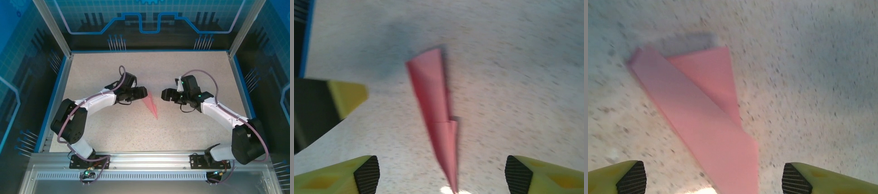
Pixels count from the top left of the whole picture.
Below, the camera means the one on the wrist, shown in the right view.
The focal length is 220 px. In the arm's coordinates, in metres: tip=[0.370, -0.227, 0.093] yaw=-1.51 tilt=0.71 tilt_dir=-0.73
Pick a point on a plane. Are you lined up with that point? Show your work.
Plane: pixel (705, 136)
Spot straight below the gripper: (657, 137)
Error right in the picture: about 0.041 m
Error up in the picture: about -0.003 m
Picture right, in the arm's axes = (cos(yaw), sin(yaw)) = (cos(-1.51), sin(-1.51)) = (0.061, -0.998)
Picture up, in the arm's axes = (-sin(yaw), cos(yaw)) = (0.998, 0.061)
Move = error right * picture right + error up * picture up = 0.041 * (0.061, -0.998) + (-0.003) * (0.998, 0.061) = (0.000, -0.041) m
Goal = tip + move = (0.370, -0.227) + (0.000, -0.041) = (0.370, -0.268) m
Distance to move = sqrt(0.000^2 + (-0.041)^2) = 0.041 m
Lined up (within 0.02 m)? 0.041 >= 0.02, so no
